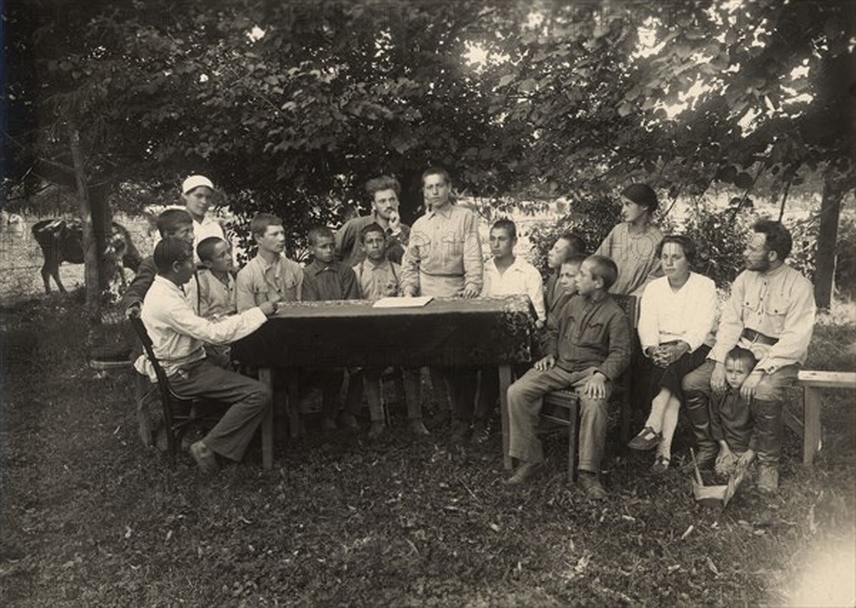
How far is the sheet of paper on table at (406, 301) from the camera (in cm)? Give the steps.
Opposite edges: (374, 302), (430, 302)
True span ≈ 35.7 cm
Apparent span = 430 - 374 = 56 px
Focal length ≈ 710 px
Depth = focal length · true span / apparent span = 710 · 35.7 / 56 = 452.6 cm
